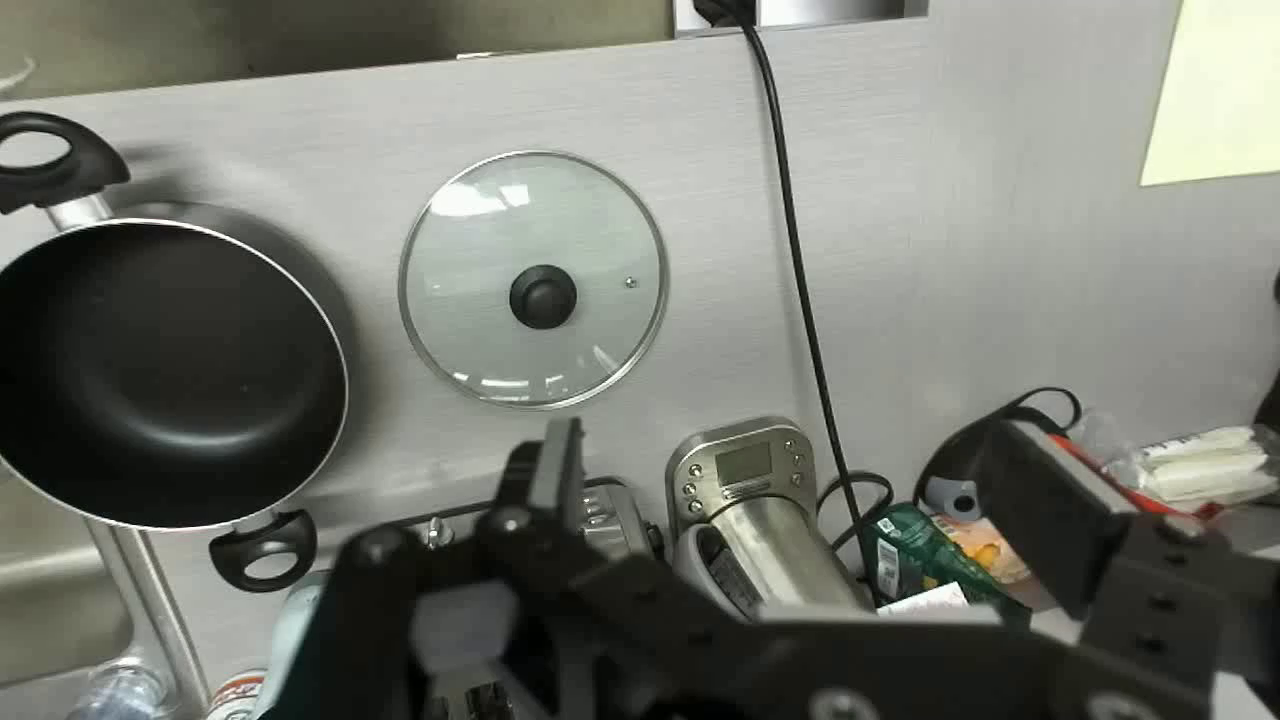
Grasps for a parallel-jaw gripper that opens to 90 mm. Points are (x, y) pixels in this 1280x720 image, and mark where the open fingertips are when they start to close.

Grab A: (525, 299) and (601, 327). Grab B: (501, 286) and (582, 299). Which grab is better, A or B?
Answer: B

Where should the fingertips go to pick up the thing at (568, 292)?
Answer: [[501, 310], [582, 278]]

